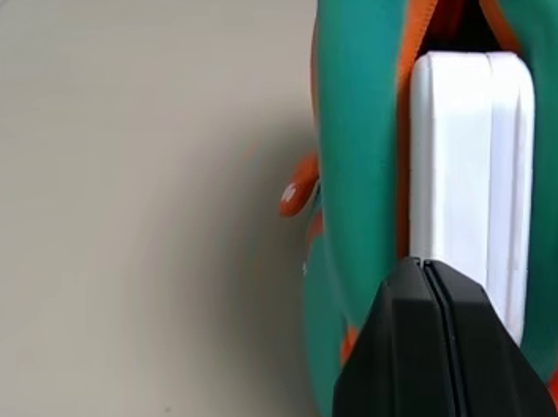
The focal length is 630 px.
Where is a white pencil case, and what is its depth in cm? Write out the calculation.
Pixel: (470, 166)
Edges: (410, 195), (530, 198)
Size in the image = √((530 − 410)² + (198 − 195)²) = 120 px
Real size ≈ 3.1 cm
Distance = focal length × real size ÷ size in the image = 630 × 3.1 ÷ 120 = 16.3 cm
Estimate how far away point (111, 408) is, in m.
0.289
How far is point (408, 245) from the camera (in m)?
0.177
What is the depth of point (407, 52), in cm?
16.0
